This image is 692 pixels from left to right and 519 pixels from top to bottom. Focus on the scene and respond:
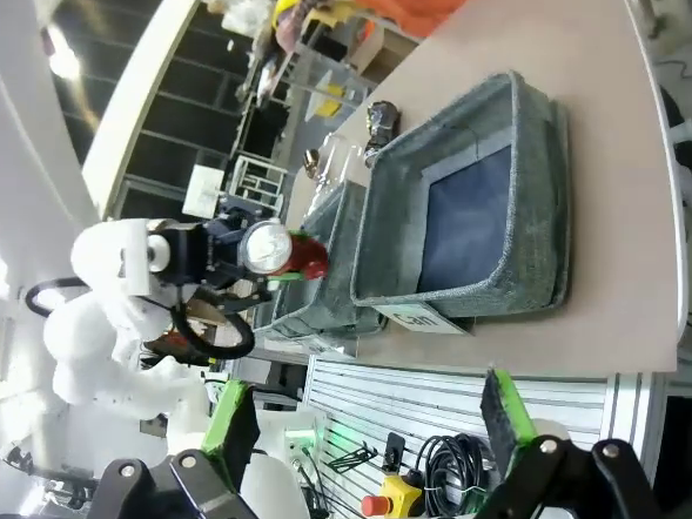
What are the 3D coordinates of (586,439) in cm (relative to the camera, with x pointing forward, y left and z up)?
(37.1, -25.3, -18.9)

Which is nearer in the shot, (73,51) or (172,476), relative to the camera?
(172,476)

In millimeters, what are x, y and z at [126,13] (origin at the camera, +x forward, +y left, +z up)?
(4514, 2949, 3302)

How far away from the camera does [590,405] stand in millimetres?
376

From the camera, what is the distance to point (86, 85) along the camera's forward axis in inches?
172.65

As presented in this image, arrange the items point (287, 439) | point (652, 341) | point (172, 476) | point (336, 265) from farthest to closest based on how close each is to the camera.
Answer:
point (287, 439) → point (336, 265) → point (652, 341) → point (172, 476)

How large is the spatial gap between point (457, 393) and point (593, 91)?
0.482m

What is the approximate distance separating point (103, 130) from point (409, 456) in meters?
5.282

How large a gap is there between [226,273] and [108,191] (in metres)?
5.032

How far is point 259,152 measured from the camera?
5.270 m

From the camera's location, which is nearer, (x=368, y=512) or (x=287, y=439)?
(x=368, y=512)

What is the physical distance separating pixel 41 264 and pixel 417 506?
12.978 ft

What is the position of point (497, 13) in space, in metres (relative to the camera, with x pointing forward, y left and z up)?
(0.532, -0.221, 0.366)

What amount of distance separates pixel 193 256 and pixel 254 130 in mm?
5197

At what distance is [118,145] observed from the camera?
4.606 meters

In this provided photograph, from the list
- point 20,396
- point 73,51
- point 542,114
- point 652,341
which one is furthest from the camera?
point 73,51

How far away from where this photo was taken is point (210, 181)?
504.3 cm

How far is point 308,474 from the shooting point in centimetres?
99.3

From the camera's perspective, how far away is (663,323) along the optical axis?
0.248 meters

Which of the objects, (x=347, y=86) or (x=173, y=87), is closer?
(x=347, y=86)

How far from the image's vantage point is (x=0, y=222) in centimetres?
230.7

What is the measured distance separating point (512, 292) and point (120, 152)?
17.595ft

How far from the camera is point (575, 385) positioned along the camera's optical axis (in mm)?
397
